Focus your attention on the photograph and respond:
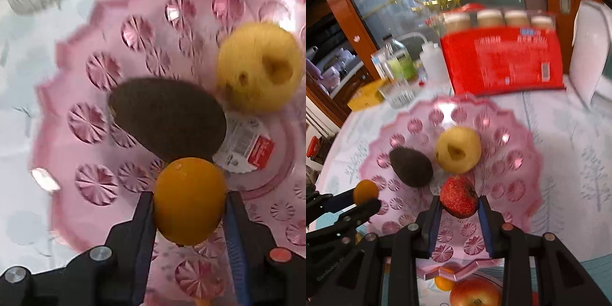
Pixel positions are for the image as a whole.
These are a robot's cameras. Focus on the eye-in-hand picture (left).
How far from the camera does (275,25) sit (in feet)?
0.576

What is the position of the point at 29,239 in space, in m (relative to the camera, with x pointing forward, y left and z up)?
(0.207, 0.100, -0.070)

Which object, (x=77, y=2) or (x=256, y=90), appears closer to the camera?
(x=256, y=90)

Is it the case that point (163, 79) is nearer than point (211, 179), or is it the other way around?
point (211, 179)

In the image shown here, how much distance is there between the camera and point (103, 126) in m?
0.195

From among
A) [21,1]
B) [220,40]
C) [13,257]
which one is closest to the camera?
[13,257]

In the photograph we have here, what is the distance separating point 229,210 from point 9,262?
0.618 feet

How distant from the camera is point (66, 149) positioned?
17.0 centimetres

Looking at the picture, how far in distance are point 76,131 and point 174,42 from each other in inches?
4.49

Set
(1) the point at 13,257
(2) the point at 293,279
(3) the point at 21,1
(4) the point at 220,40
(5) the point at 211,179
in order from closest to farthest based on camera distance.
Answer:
(2) the point at 293,279, (5) the point at 211,179, (1) the point at 13,257, (4) the point at 220,40, (3) the point at 21,1

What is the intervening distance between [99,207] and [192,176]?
72 millimetres

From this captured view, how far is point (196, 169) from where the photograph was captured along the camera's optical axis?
0.116 metres

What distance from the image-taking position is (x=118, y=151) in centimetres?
19.7

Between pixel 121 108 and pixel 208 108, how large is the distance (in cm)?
5.6

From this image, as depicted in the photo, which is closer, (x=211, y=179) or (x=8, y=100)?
(x=211, y=179)

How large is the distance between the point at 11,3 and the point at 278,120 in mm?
319

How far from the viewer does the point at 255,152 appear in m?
0.215

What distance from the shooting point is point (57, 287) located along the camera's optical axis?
0.236 feet

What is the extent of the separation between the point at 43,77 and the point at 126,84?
12.2 centimetres

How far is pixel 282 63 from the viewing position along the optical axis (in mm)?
179

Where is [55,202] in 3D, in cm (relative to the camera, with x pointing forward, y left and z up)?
(14.7, 5.3, -2.7)

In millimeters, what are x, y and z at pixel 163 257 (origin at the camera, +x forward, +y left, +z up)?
(159, -5, -61)

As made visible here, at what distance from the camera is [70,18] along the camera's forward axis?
28.0 cm
